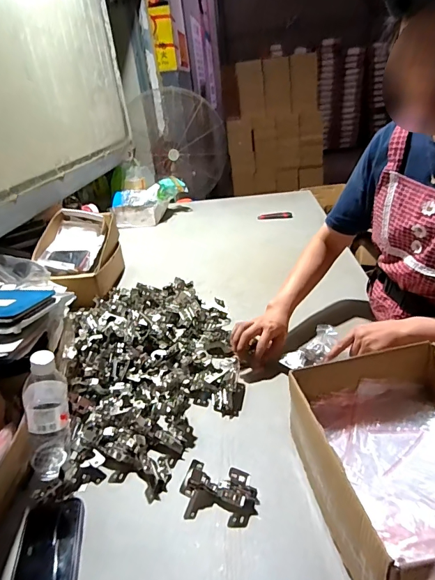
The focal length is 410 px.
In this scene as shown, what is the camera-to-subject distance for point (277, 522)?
556 mm

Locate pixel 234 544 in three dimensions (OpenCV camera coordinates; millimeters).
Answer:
(23, 338, 538)

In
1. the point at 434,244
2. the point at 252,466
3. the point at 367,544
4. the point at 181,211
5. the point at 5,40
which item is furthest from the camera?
the point at 181,211

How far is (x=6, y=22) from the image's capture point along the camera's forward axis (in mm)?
1152

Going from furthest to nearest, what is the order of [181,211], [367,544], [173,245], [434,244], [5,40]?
[181,211], [173,245], [5,40], [434,244], [367,544]

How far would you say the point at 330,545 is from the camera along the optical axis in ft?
1.701

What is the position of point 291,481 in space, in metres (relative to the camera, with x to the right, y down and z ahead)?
(0.110, 0.287, 0.608)

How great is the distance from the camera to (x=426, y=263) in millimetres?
741

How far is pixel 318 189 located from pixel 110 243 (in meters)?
1.463

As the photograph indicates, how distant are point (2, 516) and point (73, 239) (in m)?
0.878

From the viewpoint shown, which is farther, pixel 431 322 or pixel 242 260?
pixel 242 260

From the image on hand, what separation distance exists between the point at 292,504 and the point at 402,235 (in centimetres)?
52.5

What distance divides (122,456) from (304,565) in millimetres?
318

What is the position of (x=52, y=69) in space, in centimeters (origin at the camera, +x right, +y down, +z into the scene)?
(-57.3, -76.7, 141.1)

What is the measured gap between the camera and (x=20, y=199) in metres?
1.156

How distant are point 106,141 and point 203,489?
169.4 cm

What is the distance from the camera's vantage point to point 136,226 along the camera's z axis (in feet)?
6.167

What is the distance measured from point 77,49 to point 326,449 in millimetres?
1778

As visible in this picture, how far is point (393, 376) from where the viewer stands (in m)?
0.690

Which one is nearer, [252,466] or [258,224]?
[252,466]

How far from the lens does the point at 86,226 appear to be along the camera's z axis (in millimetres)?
1327

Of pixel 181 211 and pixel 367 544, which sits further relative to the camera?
pixel 181 211

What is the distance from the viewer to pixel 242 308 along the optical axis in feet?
3.556
